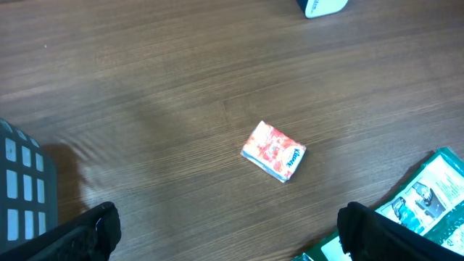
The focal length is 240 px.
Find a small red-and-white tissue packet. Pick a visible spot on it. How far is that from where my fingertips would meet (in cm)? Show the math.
Where the fingertips would meet: at (230, 214), depth ≈ 9.5 cm
Small red-and-white tissue packet: at (271, 149), depth ≈ 31.6 cm
Ahead = object depth - fingertip depth = 31.6 - 9.5 = 22.1 cm
Right of the fingertips ≈ 5.3 cm
Down from the fingertips ≈ -0.9 cm
Distance = √(ahead² + right² + down²) = √(22.1² + 5.3² + (-0.9)²) = 22.7 cm
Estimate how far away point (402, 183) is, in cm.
33.8
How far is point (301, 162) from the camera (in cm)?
34.0
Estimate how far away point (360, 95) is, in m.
0.386
